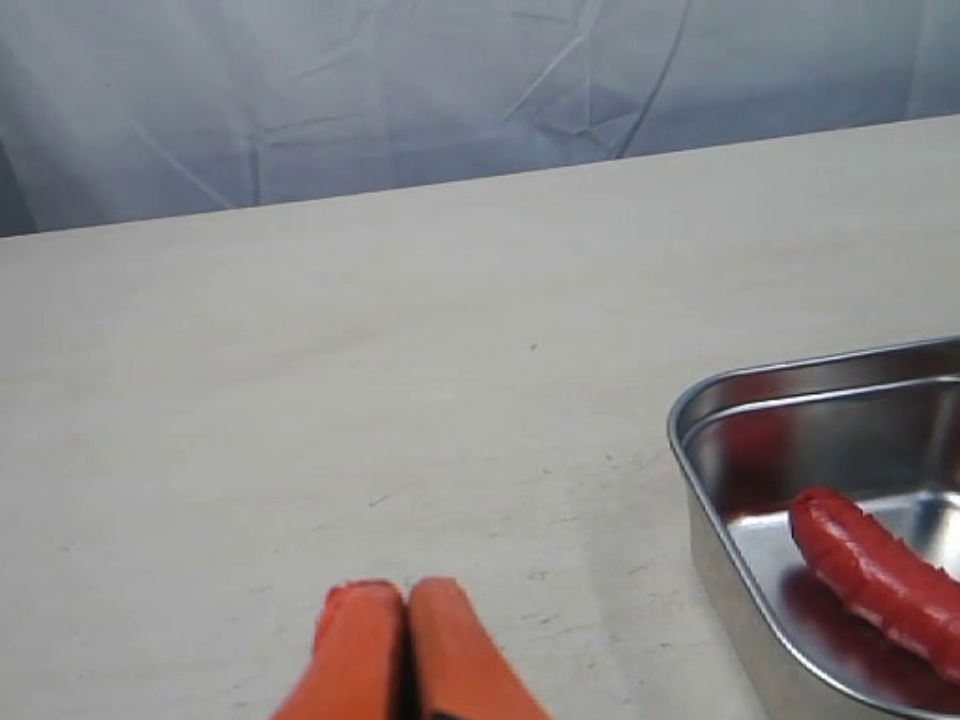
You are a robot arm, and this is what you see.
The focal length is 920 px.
Q: How much reach is still needed along the approach axis to get level with the red sausage located at x=906, y=597?
A: 0.148 m
Q: Where does the red sausage located at x=906, y=597 sit, left or right, with respect to the gripper?
A: right
